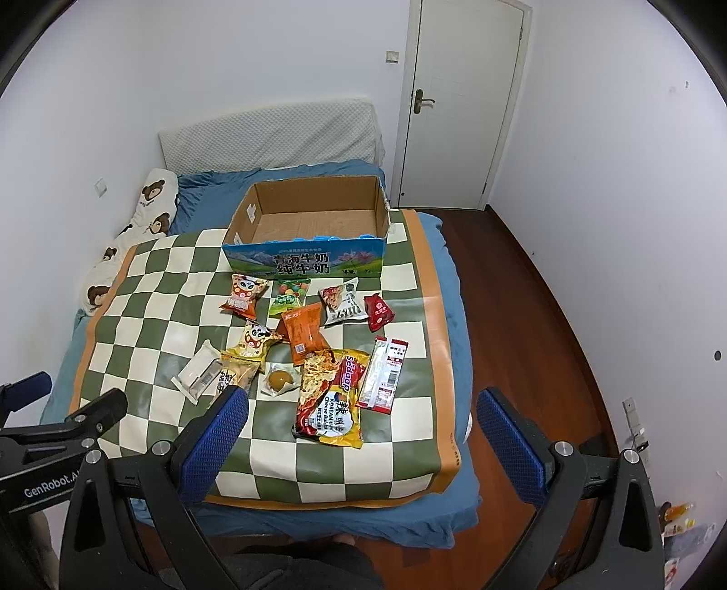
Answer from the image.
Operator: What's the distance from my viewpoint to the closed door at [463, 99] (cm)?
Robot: 153.2 cm
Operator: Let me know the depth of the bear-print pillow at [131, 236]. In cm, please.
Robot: 110.0 cm
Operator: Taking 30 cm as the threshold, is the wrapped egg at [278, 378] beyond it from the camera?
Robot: yep
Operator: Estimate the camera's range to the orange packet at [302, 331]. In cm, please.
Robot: 51.9 cm
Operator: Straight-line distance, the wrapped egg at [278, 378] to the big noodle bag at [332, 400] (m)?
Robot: 0.113 m
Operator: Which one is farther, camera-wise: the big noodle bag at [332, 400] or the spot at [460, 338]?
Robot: the spot at [460, 338]
